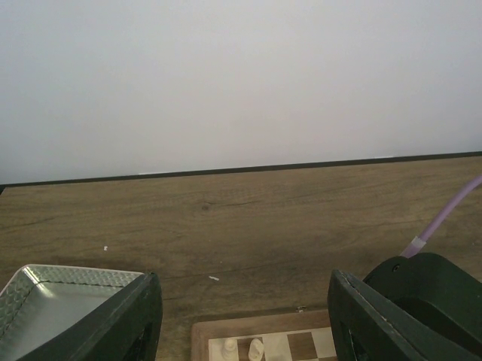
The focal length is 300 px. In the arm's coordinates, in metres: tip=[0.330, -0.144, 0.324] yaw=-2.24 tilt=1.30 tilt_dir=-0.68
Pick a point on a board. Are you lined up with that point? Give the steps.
Board: pixel (300, 336)
Spot straight below the gripper: below the picture
Offset right in the picture ≈ 0.081 m
Offset up in the picture ≈ 0.101 m
Picture right, in the arm's axes = (cos(yaw), sin(yaw)) = (cos(-2.24), sin(-2.24)) = (-0.620, -0.784)
Picture up, in the arm's axes = (-sin(yaw), cos(yaw)) = (0.784, -0.620)
Move = offset right × picture right + offset up × picture up = 0.081 × (-0.620, -0.784) + 0.101 × (0.784, -0.620) = (0.029, -0.126) m
Goal = tip + move = (0.330, -0.144) + (0.029, -0.126) = (0.359, -0.270) m
Length of the move = √(0.029² + (-0.126)²) = 0.129 m
Lined up (within 0.02 m)? 0.129 ≥ 0.02, so no
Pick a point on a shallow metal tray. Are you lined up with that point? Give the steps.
Shallow metal tray: pixel (44, 298)
Spot straight below the gripper: below the picture
Offset right in the picture ≈ -0.266 m
Offset up in the picture ≈ 0.154 m
Picture right, in the arm's axes = (cos(yaw), sin(yaw)) = (cos(-2.24), sin(-2.24)) = (-0.620, -0.784)
Picture up, in the arm's axes = (-sin(yaw), cos(yaw)) = (0.784, -0.620)
Move = offset right × picture right + offset up × picture up = -0.266 × (-0.620, -0.784) + 0.154 × (0.784, -0.620) = (0.286, 0.113) m
Goal = tip + move = (0.330, -0.144) + (0.286, 0.113) = (0.616, -0.031) m
Length of the move = √(0.286² + 0.113²) = 0.308 m
Lined up (within 0.02 m)? 0.308 ≥ 0.02, so no
